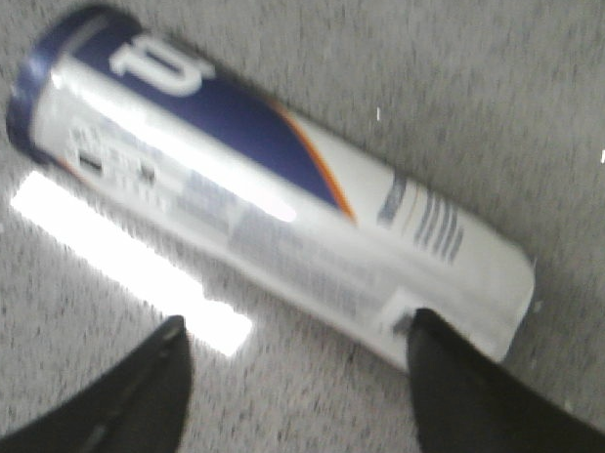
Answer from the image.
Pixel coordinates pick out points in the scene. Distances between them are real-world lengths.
The point at column 372, row 439 lies at a distance from the point at column 580, row 288 of about 137 millimeters.
Measured point to point, the point at column 18, row 225 and the point at column 277, row 168 are 150 millimeters apart.
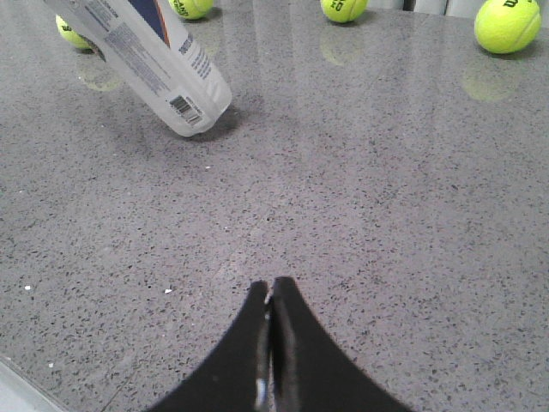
The point at column 389, row 233 lies at a distance from the point at column 128, row 160 of about 244 millimeters.
Measured point to point, the point at column 132, row 161 and the point at column 37, row 211 are 89 millimeters apart.
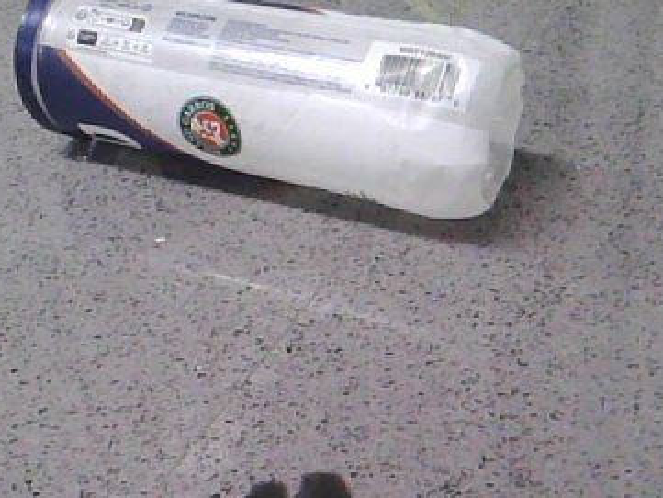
The point at column 224, row 397 lies at a distance from the point at column 241, row 125 of about 118 millimeters.
Measured point to point, the point at column 173, row 236 and the point at column 105, row 122 are 62 millimeters apart.
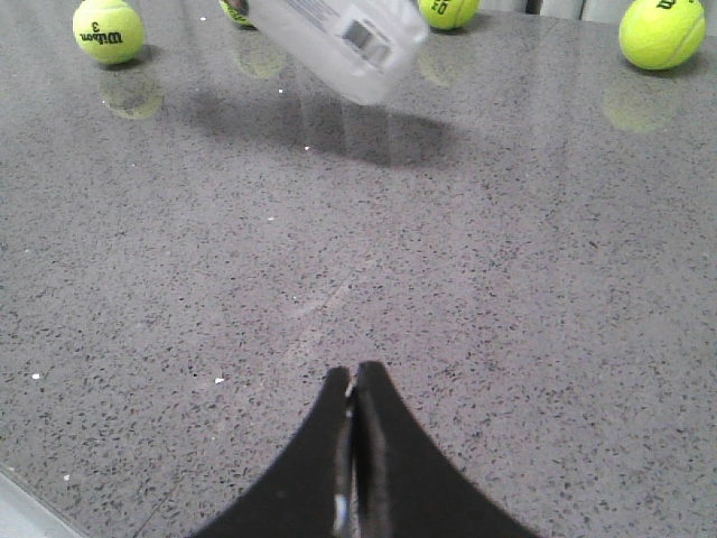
The point at column 669, row 149 lies at a distance from the point at column 370, row 185 of about 223 millimeters.
Measured point to point, the point at column 236, row 346 and the point at column 313, row 152 are 193 millimeters apart.
